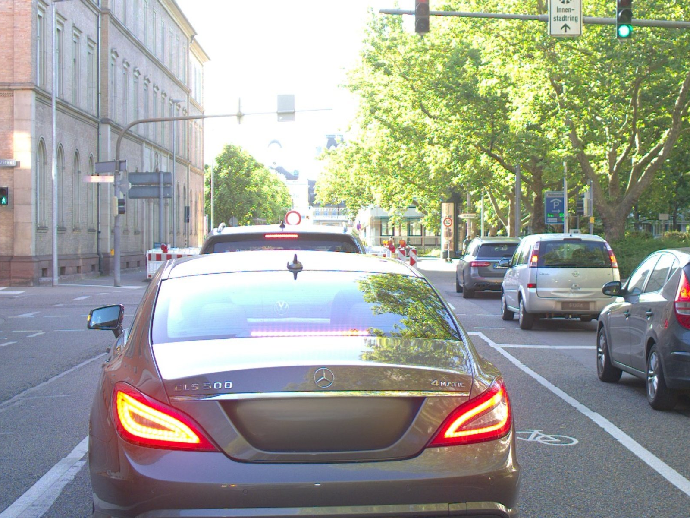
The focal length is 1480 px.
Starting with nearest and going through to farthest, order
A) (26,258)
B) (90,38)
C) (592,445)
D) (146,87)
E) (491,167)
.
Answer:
1. (592,445)
2. (26,258)
3. (90,38)
4. (146,87)
5. (491,167)

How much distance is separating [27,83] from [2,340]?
2309cm

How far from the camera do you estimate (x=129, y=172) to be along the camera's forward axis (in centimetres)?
5945

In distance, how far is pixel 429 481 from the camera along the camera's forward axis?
5.74m

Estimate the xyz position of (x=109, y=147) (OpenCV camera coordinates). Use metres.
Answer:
(-8.95, -4.18, 56.08)

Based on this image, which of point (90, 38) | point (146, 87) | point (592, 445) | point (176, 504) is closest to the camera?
point (176, 504)

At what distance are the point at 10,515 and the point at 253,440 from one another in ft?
10.3

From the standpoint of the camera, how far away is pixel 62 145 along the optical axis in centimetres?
4705

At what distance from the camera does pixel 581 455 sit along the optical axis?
34.4ft

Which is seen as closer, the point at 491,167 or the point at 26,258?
the point at 26,258

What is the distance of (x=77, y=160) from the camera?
49.9m

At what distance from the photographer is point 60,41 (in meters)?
46.9

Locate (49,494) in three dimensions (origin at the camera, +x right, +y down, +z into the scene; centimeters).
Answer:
(-177, 140, 885)

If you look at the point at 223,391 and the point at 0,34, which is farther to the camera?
the point at 0,34

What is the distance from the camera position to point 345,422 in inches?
225

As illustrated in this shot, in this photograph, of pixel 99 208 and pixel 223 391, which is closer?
pixel 223 391

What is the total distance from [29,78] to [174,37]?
29.9 meters

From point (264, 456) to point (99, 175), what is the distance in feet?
161

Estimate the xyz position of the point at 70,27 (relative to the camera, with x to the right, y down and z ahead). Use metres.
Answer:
(-9.04, -7.55, 48.68)

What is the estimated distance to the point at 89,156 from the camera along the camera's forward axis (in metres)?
52.7

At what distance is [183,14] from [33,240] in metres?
35.0

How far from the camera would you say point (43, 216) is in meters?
44.4

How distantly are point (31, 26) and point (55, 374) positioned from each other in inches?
1152
